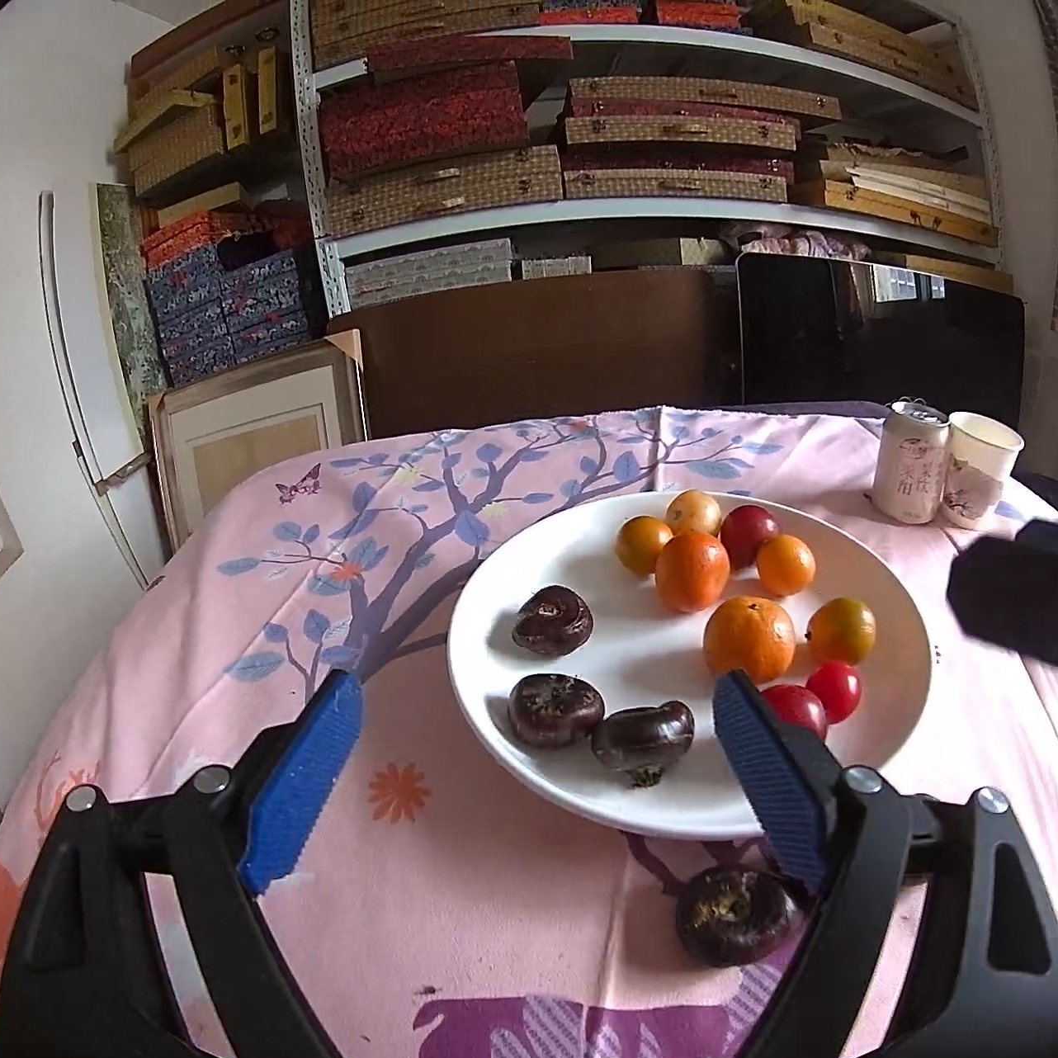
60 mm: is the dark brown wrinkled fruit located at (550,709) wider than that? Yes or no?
no

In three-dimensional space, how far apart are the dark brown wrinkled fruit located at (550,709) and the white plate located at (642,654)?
78 mm

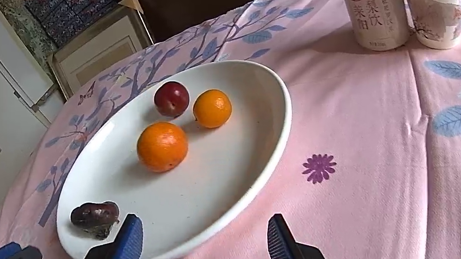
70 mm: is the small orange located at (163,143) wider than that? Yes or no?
no

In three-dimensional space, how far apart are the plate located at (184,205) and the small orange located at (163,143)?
57 mm

